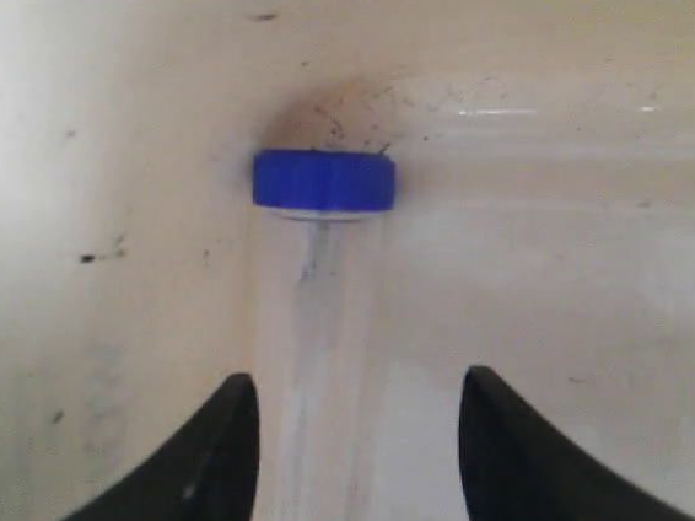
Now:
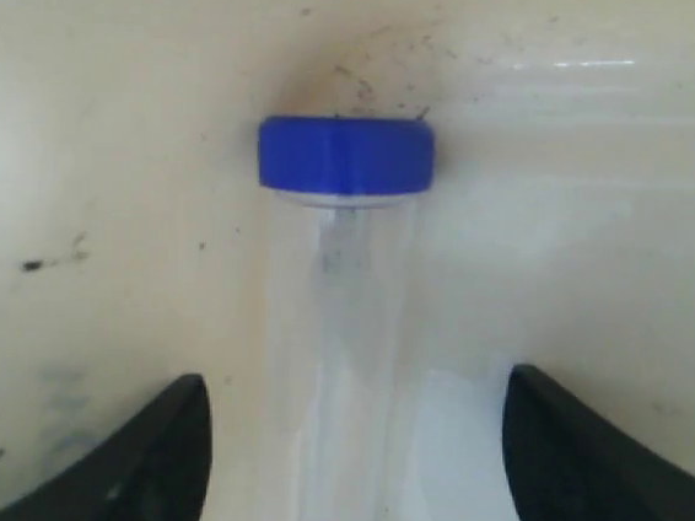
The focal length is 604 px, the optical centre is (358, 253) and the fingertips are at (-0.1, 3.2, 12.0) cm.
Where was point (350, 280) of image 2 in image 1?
[326, 284]
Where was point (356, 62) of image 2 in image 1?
[332, 105]
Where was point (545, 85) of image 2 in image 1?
[480, 128]
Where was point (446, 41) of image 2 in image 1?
[404, 91]
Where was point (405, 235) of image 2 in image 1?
[372, 247]
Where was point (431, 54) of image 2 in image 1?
[391, 101]
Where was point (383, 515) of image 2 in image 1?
[353, 493]
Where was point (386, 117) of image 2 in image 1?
[354, 151]
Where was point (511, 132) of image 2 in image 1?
[453, 164]
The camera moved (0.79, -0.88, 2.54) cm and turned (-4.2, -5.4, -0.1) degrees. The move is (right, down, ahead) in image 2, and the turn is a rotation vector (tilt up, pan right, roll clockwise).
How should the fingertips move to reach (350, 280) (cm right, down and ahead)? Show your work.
In image 1: (326, 284)
Lens distortion: small
Without the rotation = (326, 284) rotated by (4.2, 5.4, 0.1) degrees = (383, 240)
Parallax in y = 240 - 280 = -40 px
Pixels from centre = 240 - 253 = -13 px
Depth = (focal length · move down - pixels from centre · move ahead) / parallax = (604 · (-0.88) - (-13) · 2.54) / (-40) = (-531.52 - (-33.02)) / (-40) = -498.5 / (-40) = 12.5 cm
Right of the camera = (x - centre x) · depth / focal length = (350 - 358) · 12.5 / 604 = -0.2 cm
Down from the camera = (y - centre y) · depth / focal length = (280 - 253) · 12.5 / 604 = 0.6 cm
Offset = (right, down, depth) - fingertips = (-0.2, 0.6, 12.5) - (-0.1, 3.2, 12.0) = (-0.1, -2.6, 0.5) cm
Is that point where the fingertips would close? no
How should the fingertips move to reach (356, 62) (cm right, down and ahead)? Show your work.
In image 1: (332, 105)
Lens distortion: small
Without the rotation = (332, 105) rotated by (4.2, 5.4, 0.1) degrees = (389, 57)
Parallax in x = 389 - 356 = 33 px
Pixels from centre = 389 - 358 = 31 px
Depth = (focal length · move right - pixels from centre · move ahead) / parallax = (604 · 0.79 - 31 · 2.54) / 33 = (477.16 - 78.74) / 33 = 398.42 / 33 = 12.1 cm
Right of the camera = (x - centre x) · depth / focal length = (356 - 358) · 12.1 / 604 = 0.0 cm
Down from the camera = (y - centre y) · depth / focal length = (62 - 253) · 12.1 / 604 = -3.8 cm
Offset = (right, down, depth) - fingertips = (0.0, -3.8, 12.1) - (-0.1, 3.2, 12.0) = (0.1, -7.0, 0.1) cm
Is that point where the fingertips would close? no
